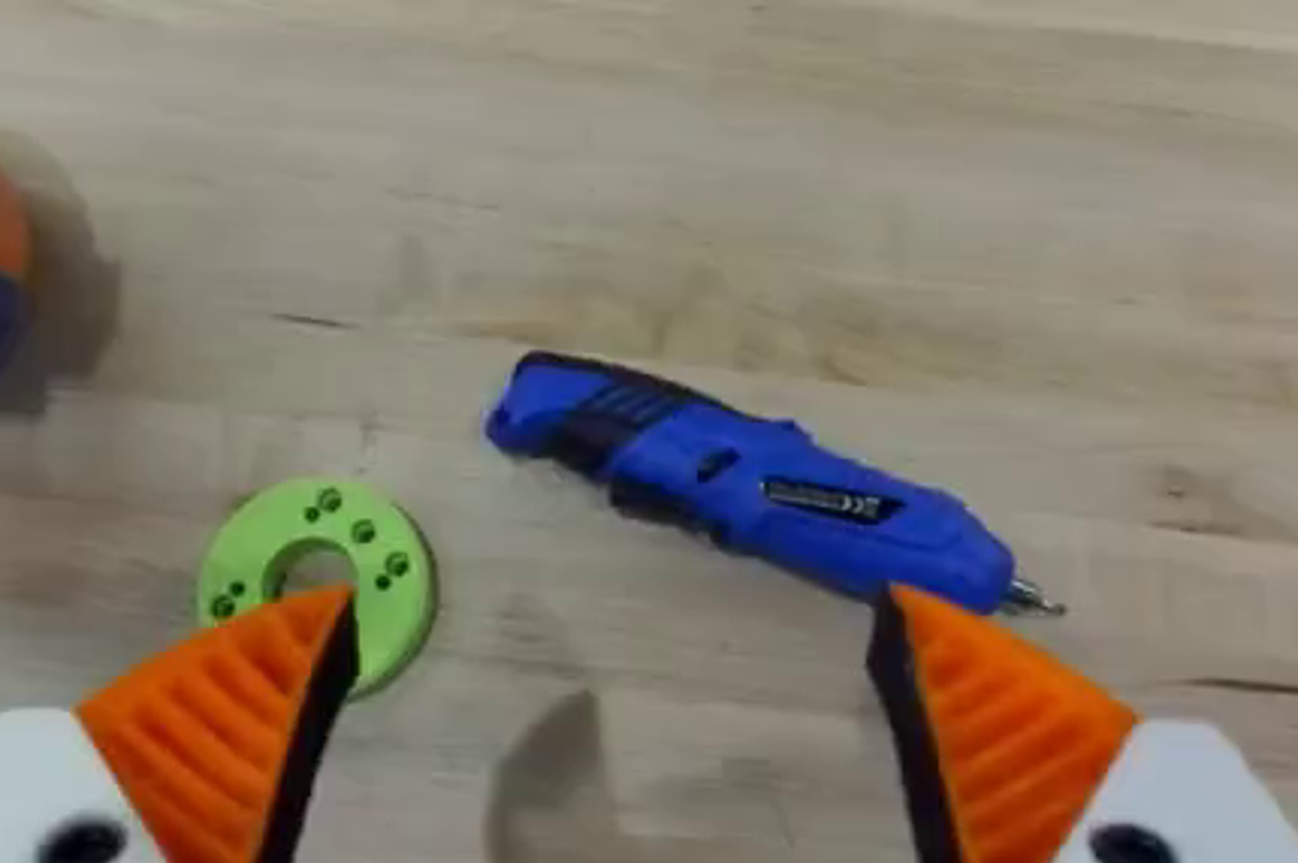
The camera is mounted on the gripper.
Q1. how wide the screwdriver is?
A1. about 5.3 cm

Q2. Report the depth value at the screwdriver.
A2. about 40.1 cm

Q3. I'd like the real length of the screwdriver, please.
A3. about 21.6 cm

